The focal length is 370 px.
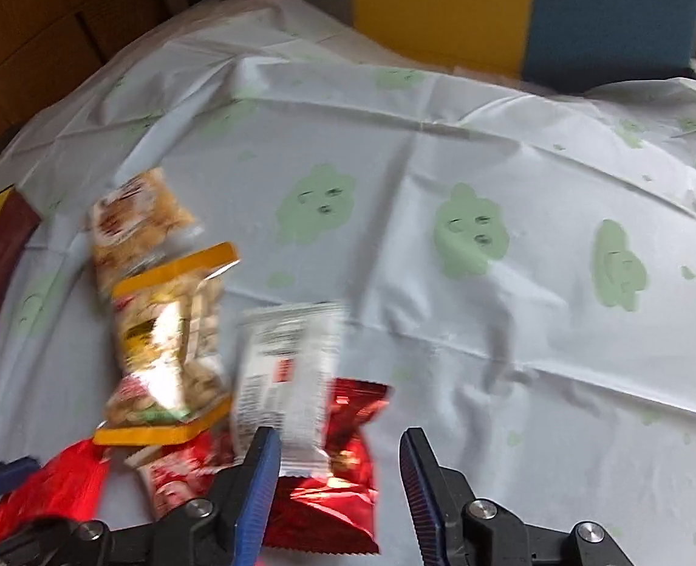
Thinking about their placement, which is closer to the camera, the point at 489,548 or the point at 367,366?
the point at 489,548

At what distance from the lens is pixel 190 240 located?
22.0 centimetres

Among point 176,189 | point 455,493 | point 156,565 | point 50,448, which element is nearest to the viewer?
point 156,565

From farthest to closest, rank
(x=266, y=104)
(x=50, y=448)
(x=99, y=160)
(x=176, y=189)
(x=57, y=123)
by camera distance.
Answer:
(x=57, y=123), (x=99, y=160), (x=266, y=104), (x=176, y=189), (x=50, y=448)

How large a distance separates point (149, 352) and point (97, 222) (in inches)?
4.73

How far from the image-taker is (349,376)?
168 mm

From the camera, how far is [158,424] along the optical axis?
14.3 centimetres

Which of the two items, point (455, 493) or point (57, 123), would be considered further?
point (57, 123)

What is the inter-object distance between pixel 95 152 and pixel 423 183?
335 millimetres

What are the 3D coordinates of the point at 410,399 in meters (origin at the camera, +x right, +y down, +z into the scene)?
(0.028, 0.051, 0.160)

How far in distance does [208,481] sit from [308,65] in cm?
36.7

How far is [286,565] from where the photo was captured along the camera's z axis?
0.123 m

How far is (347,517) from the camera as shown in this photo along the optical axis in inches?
4.58

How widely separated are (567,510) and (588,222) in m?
0.171

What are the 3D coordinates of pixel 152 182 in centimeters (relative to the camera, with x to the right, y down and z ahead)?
(-13.1, -7.3, 22.4)

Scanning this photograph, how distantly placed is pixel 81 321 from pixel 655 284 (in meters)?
0.368

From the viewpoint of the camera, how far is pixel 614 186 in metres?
0.217

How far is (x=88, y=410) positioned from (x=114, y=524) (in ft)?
0.220

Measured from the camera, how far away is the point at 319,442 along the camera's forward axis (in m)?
0.123

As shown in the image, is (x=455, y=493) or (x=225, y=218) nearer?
(x=455, y=493)

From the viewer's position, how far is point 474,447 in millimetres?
145

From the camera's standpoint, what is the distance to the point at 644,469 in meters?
0.125

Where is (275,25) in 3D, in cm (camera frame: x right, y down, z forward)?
(-11.9, -45.6, 53.0)
